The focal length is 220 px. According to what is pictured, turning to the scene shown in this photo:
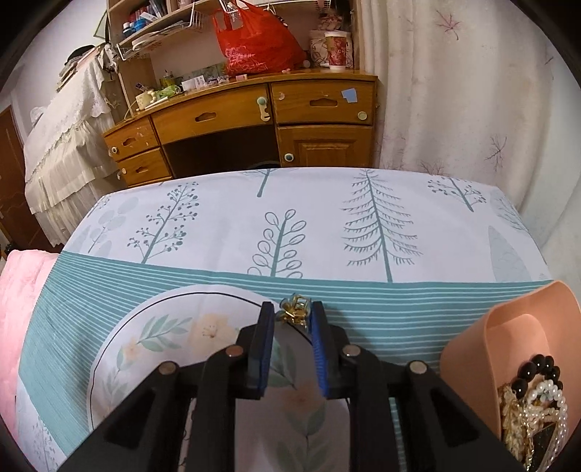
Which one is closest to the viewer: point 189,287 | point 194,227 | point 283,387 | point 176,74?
point 283,387

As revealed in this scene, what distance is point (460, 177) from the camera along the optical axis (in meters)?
0.345

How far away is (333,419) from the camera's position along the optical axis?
9.0 cm

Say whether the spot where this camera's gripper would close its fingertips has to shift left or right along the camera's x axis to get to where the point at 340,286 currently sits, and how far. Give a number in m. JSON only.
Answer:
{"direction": "right", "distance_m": 0.031}

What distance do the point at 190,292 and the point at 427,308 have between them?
0.168 meters

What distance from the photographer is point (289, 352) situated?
0.119 metres

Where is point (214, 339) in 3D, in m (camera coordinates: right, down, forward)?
(-0.049, 0.057, 0.127)

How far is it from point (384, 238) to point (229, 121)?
739 mm

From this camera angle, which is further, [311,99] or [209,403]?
[311,99]

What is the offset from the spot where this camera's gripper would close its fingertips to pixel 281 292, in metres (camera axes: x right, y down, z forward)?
(-0.008, -0.009, 0.017)

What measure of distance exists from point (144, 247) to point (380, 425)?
0.234 metres

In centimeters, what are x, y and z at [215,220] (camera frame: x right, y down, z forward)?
(-7.2, -2.8, 20.2)

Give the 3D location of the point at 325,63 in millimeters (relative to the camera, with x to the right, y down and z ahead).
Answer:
(150, -840, 735)

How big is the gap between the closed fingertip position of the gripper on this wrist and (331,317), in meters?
0.024

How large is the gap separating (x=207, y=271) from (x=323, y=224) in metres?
0.101

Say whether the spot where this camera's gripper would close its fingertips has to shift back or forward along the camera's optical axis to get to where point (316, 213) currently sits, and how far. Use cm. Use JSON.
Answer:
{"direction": "forward", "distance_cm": 6.3}

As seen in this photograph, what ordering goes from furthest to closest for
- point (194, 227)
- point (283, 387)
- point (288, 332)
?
point (194, 227)
point (288, 332)
point (283, 387)

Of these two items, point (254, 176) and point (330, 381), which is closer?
point (330, 381)

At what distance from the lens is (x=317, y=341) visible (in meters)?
0.090

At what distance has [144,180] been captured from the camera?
88.0cm

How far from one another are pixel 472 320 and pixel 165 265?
0.807 feet

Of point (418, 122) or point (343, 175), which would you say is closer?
point (343, 175)

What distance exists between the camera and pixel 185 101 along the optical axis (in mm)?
606

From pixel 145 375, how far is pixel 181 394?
0.277 ft

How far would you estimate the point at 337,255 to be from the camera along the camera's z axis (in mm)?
161

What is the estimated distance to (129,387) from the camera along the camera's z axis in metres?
0.103

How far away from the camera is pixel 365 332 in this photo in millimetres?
122
